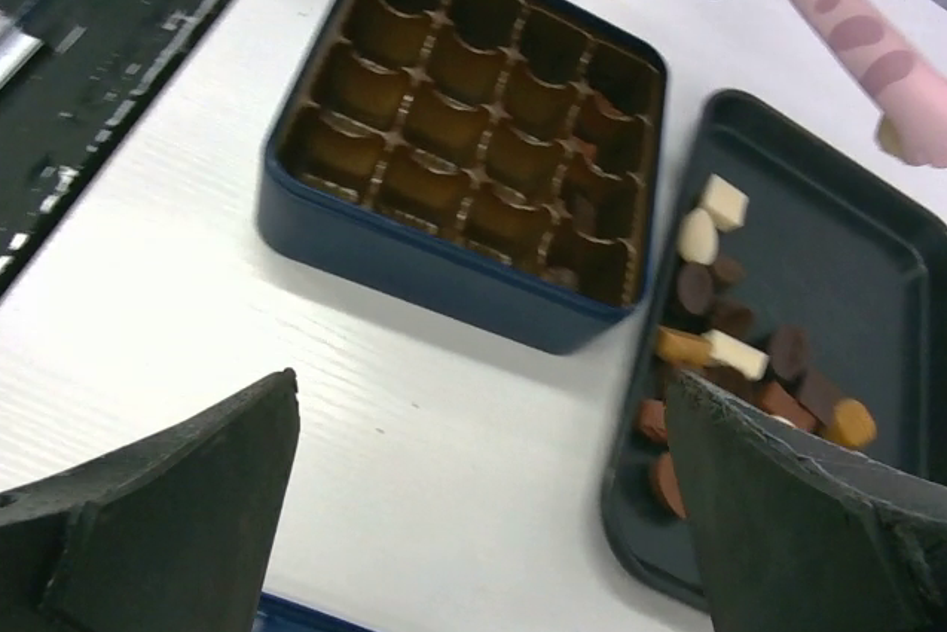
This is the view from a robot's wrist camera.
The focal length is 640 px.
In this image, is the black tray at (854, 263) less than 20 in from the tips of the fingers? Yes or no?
yes

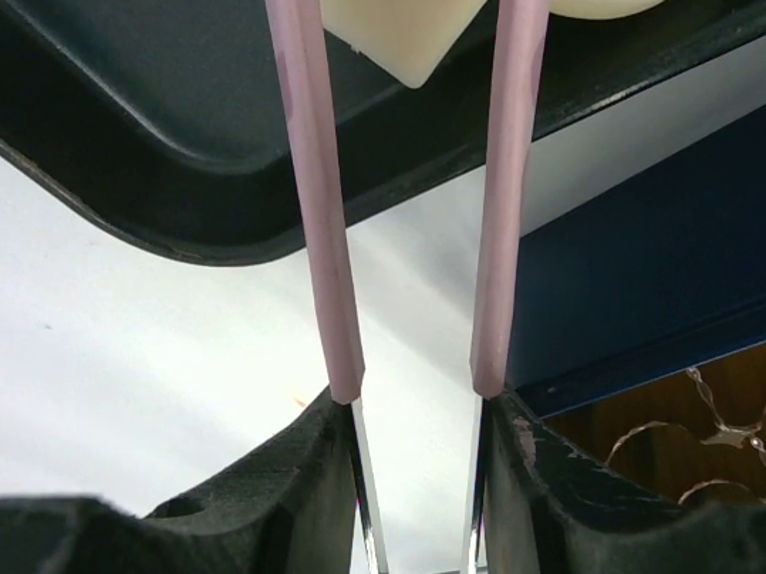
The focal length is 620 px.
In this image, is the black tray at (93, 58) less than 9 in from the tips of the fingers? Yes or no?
yes

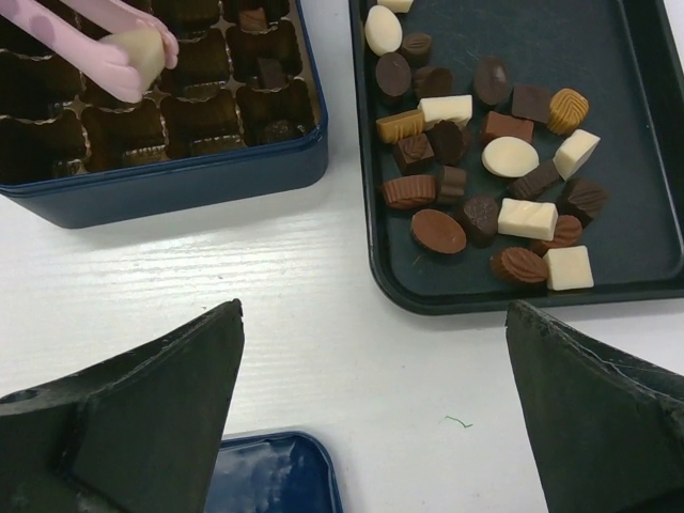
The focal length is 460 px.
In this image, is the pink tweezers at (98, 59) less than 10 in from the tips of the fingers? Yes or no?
yes

